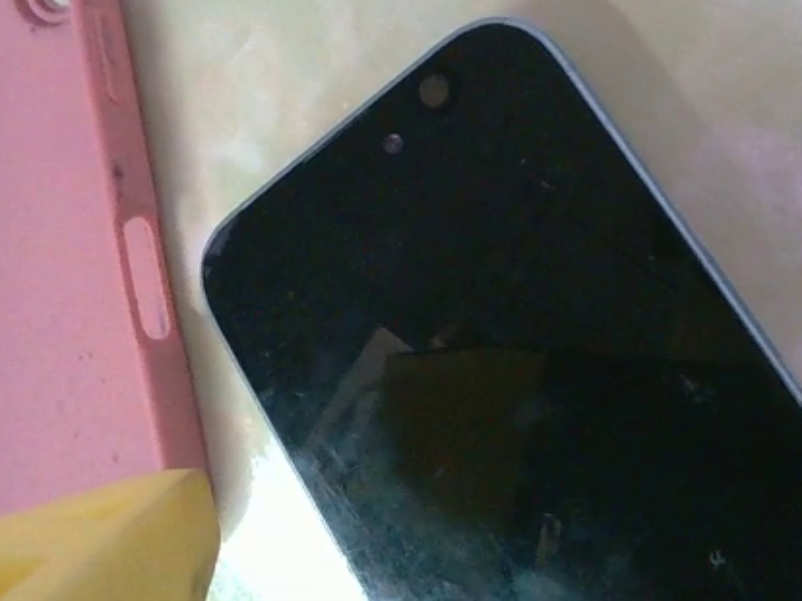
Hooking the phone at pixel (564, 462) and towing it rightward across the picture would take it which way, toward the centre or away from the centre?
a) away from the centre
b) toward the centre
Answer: a) away from the centre
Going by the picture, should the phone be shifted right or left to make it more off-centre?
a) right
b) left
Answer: a) right
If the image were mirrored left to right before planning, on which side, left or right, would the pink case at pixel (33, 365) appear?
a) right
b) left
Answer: a) right
